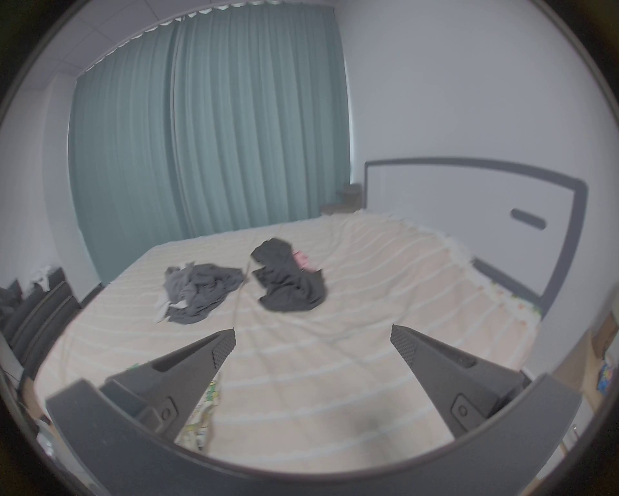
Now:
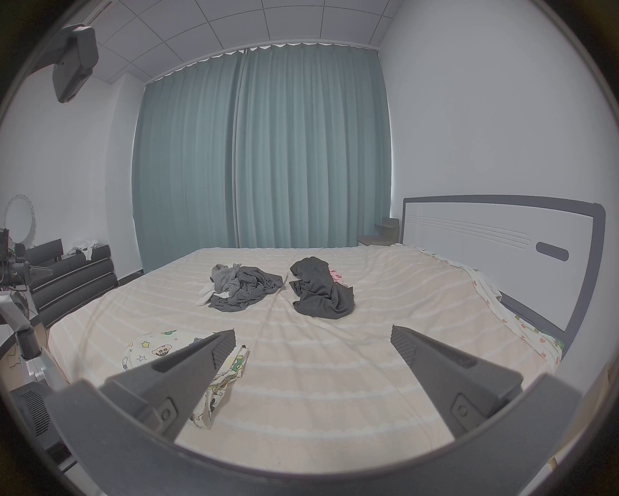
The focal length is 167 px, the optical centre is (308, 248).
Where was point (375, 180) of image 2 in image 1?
[333, 145]
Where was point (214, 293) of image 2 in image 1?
[170, 304]
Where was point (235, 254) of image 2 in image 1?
[190, 247]
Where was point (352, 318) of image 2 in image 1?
[326, 307]
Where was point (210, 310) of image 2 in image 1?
[171, 326]
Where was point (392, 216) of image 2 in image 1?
[353, 181]
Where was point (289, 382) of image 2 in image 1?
[272, 400]
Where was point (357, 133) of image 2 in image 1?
[311, 95]
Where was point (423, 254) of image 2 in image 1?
[390, 221]
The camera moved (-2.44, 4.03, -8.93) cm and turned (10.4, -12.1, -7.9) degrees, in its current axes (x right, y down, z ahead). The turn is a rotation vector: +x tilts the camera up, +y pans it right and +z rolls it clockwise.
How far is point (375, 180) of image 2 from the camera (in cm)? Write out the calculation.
In image 1: (333, 145)
Lens distortion: too large to triangulate
Depth ≈ 168.3 cm
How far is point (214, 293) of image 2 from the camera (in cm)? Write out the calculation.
In image 1: (170, 304)
Lens distortion: too large to triangulate
Depth ≈ 60.6 cm
